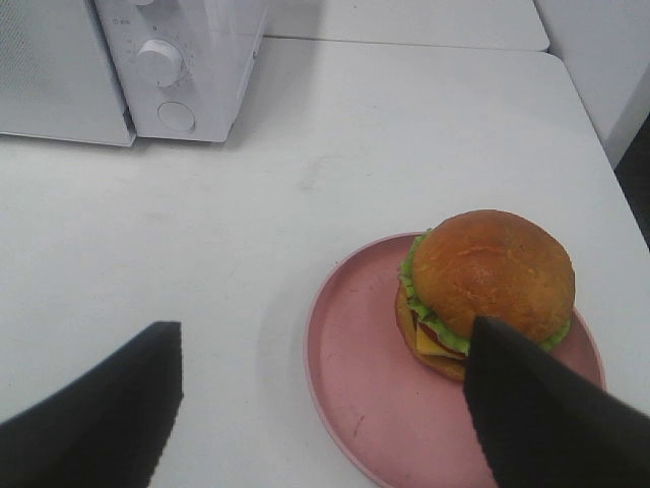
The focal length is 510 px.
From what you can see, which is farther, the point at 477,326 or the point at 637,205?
the point at 637,205

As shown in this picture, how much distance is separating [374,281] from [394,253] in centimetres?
2.9

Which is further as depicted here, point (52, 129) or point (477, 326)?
point (52, 129)

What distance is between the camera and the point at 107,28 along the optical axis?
440 millimetres

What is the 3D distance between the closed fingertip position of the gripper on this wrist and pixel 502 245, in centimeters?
22.0

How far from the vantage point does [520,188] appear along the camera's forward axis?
0.513 m

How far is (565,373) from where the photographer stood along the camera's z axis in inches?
3.60

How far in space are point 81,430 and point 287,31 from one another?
2.329ft

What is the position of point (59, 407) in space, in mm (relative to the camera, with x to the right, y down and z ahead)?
(-41, 28, 80)

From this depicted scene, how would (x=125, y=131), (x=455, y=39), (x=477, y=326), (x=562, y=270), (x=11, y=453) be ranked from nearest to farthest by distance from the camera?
(x=11, y=453), (x=477, y=326), (x=562, y=270), (x=125, y=131), (x=455, y=39)

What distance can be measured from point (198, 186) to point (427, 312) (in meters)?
0.275

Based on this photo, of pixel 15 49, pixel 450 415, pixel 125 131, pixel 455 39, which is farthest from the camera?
pixel 455 39

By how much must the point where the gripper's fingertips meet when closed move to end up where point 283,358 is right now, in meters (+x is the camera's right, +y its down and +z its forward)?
(-0.031, 0.070, 0.262)

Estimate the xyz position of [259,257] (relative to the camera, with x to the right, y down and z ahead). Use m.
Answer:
(-0.058, 0.030, 0.446)

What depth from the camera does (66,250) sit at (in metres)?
0.448

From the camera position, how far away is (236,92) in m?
0.544

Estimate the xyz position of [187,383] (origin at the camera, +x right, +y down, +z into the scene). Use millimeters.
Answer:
(-100, 115, 368)

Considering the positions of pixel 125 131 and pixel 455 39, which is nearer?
pixel 125 131

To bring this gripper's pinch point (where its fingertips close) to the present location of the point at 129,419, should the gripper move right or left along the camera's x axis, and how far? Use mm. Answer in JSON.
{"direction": "left", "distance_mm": 35}

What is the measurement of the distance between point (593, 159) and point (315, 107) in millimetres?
312

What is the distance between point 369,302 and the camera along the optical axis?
0.407 metres

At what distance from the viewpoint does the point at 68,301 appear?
414 millimetres

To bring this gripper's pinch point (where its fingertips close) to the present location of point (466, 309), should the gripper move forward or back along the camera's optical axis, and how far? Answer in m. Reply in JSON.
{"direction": "forward", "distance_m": 0.186}

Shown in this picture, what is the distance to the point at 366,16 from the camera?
748mm

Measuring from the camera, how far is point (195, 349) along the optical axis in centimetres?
38.7

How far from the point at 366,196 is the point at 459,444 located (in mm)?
242

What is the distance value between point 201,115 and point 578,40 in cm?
47.8
